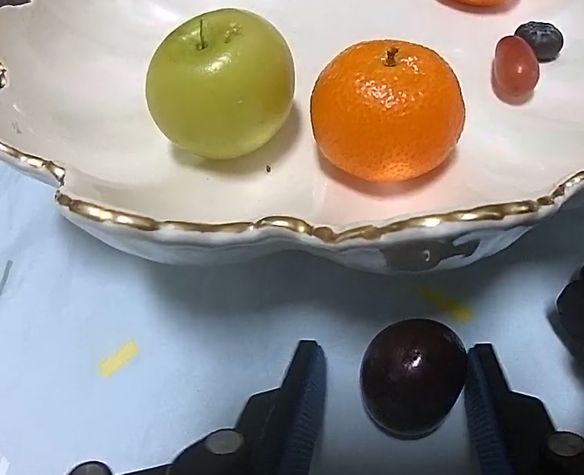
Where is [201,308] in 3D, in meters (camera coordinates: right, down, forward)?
(-0.028, 0.021, 0.139)

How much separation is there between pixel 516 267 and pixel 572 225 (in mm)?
27

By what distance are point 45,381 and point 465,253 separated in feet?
0.430

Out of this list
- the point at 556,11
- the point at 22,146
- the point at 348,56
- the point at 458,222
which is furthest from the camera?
the point at 556,11

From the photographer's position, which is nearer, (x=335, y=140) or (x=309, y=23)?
(x=335, y=140)

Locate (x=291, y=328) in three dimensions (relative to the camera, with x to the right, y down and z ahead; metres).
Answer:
(-0.001, 0.026, 0.132)

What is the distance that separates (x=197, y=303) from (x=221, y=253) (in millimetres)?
55

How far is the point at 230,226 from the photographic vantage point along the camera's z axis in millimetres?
83

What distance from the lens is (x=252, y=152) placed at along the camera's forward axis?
0.161 meters

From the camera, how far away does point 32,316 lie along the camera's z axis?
14.5 centimetres

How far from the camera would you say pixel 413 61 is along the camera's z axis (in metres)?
0.125

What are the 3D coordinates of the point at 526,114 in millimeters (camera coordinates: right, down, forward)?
(85, -47, 155)

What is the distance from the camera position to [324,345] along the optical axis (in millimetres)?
128

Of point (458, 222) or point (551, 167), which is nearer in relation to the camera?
point (458, 222)

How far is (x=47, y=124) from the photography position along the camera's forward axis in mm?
132

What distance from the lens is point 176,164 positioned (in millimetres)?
156

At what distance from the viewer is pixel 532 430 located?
0.075m

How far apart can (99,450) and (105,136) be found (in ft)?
0.329

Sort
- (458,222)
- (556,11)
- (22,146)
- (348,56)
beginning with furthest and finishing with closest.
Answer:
(556,11) → (348,56) → (22,146) → (458,222)

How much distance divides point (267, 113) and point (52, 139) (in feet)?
0.221

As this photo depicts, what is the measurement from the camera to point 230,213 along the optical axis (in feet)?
0.462

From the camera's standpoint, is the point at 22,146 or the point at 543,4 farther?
the point at 543,4

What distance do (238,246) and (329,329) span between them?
5.5 centimetres
